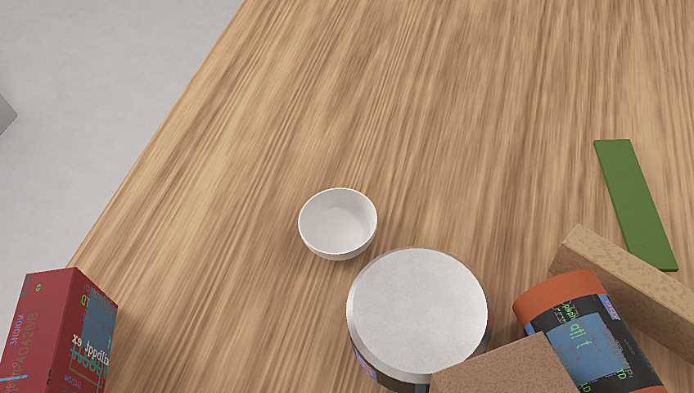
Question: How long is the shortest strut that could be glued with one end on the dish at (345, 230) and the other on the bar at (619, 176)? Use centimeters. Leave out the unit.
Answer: 16.8

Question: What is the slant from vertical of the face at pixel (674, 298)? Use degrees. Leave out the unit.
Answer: 90

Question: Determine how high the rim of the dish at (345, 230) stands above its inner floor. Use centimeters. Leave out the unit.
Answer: 1.6

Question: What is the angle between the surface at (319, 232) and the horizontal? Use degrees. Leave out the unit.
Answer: 0

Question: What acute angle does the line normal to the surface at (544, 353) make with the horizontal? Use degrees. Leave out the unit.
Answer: 90

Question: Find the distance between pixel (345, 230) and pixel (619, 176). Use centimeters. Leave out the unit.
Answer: 20.5

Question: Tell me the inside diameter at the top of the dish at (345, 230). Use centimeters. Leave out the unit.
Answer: 5.3

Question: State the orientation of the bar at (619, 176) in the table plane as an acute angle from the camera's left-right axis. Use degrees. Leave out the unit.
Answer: 87

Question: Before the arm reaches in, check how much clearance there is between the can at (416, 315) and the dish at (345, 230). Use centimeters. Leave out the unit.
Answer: 1.7

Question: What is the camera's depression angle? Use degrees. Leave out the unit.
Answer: 54

